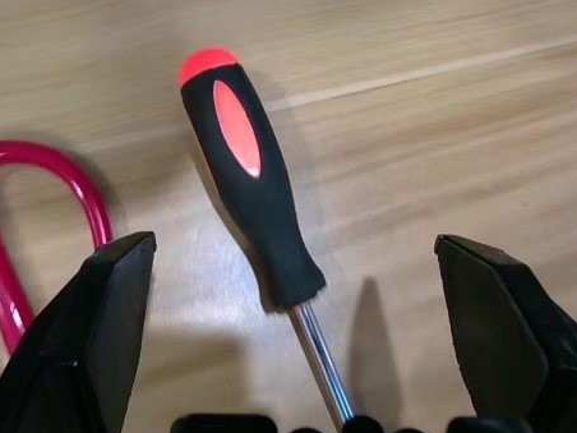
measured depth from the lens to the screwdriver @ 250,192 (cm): 15
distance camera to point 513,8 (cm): 21
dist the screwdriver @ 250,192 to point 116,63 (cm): 7
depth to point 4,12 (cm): 17
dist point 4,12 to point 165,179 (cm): 8
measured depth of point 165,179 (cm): 17
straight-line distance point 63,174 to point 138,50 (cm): 5
